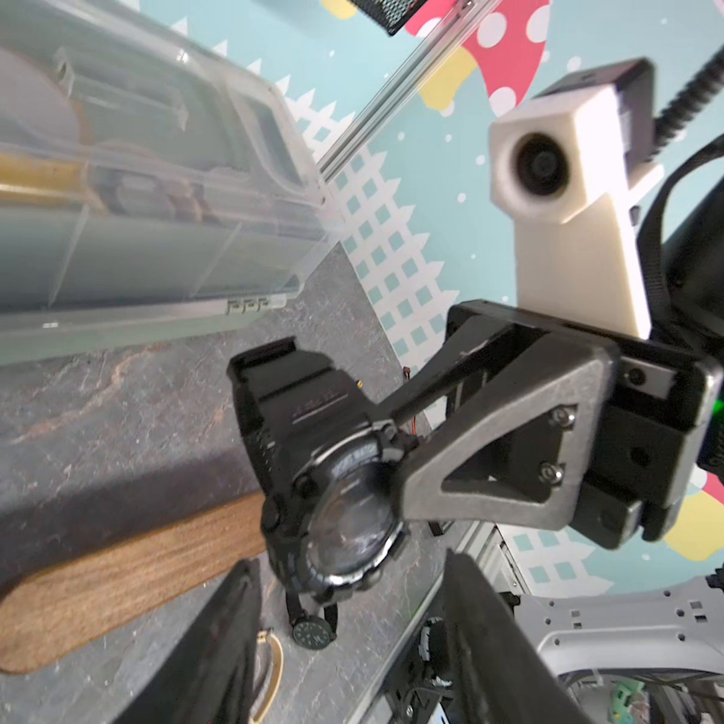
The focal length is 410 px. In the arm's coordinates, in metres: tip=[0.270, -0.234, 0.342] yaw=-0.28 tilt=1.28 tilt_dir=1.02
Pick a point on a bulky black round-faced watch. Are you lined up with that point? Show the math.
Bulky black round-faced watch: at (349, 520)
Going straight down, the gripper lands at: (289, 598)
Offset right in the picture ≈ 0.008 m
Offset up in the picture ≈ 0.018 m
Picture right, in the arm's axes = (cos(yaw), sin(yaw)) = (cos(-0.28), sin(-0.28)) = (0.961, -0.276)
Picture up, in the arm's axes = (-sin(yaw), cos(yaw)) = (0.276, 0.961)
Move = offset right * picture right + offset up * picture up = 0.008 * (0.961, -0.276) + 0.018 * (0.276, 0.961) = (0.013, 0.015) m
New position = tip + move = (0.270, -0.234) + (0.013, 0.015) = (0.283, -0.219) m
Distance to move = sqrt(0.013^2 + 0.015^2) = 0.01985 m
Lined up (within 0.02 m)? 0.01985 < 0.02, so yes
